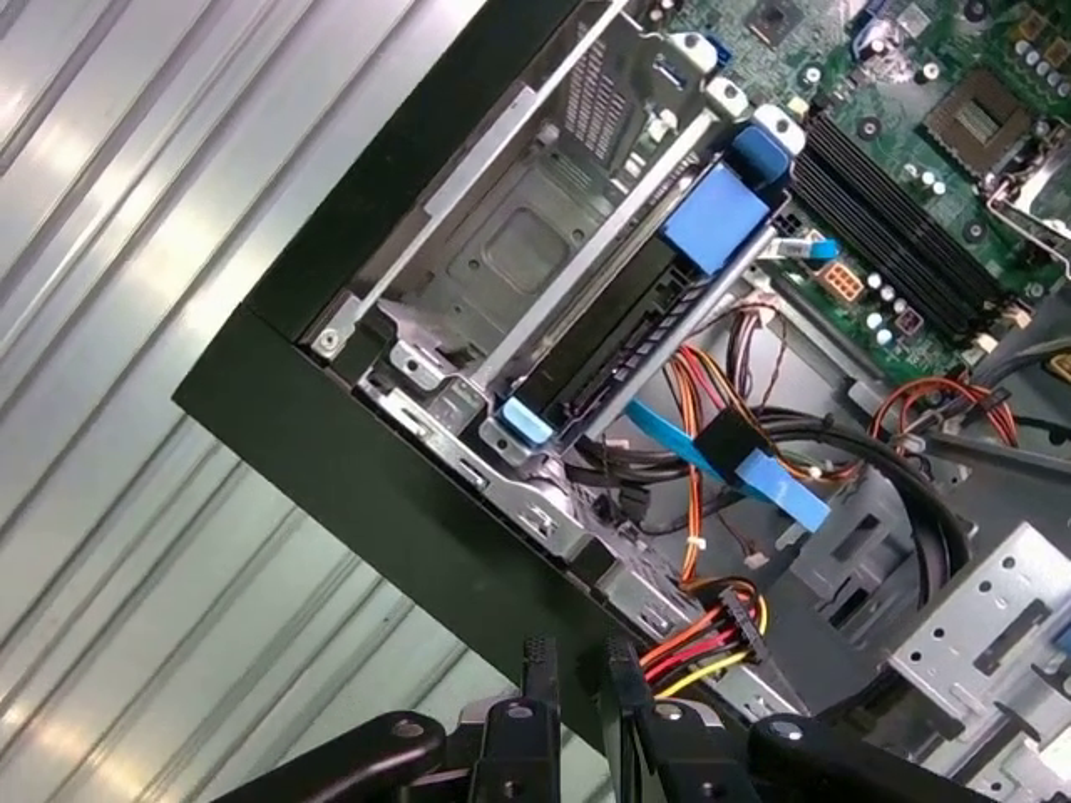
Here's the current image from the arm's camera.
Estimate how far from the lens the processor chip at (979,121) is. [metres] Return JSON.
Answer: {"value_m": 0.333}
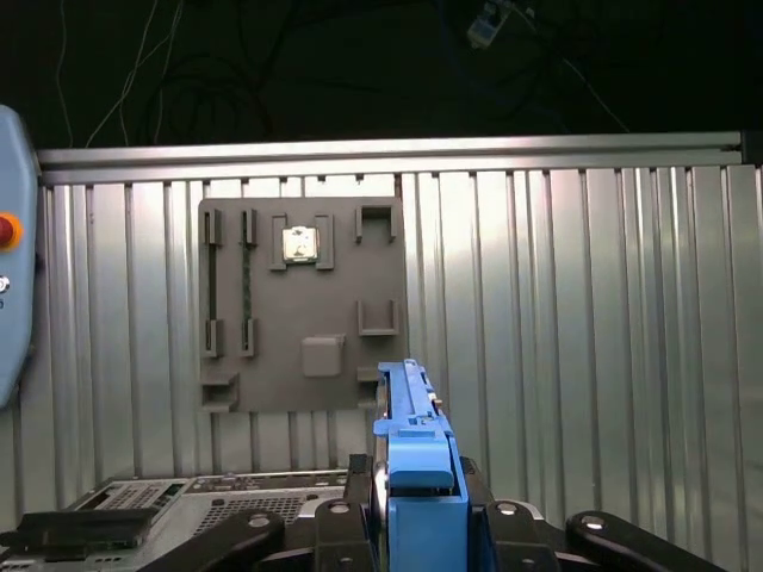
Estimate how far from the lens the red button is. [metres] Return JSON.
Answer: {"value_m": 0.432}
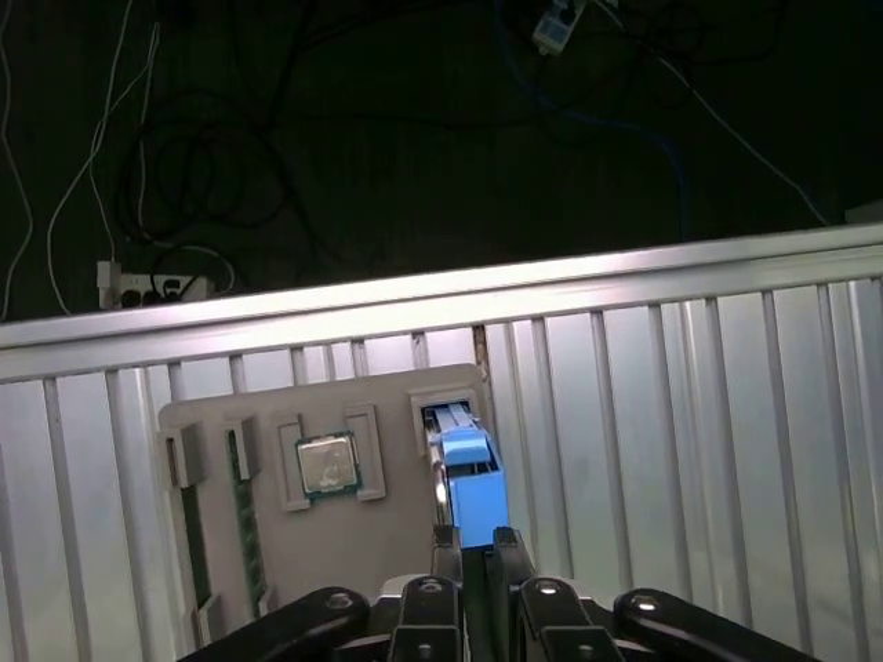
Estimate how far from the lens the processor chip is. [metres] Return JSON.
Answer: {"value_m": 0.335}
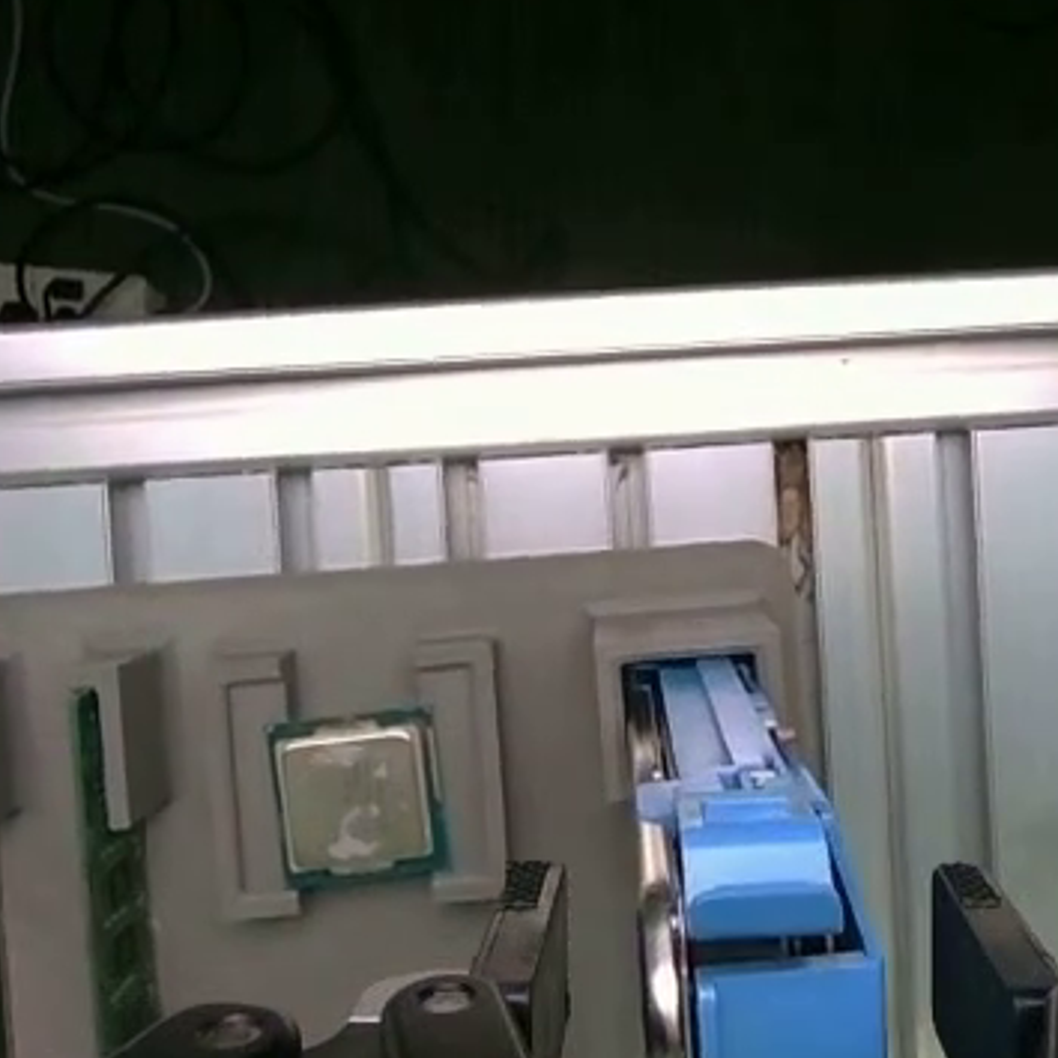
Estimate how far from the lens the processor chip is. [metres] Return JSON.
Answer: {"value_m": 0.263}
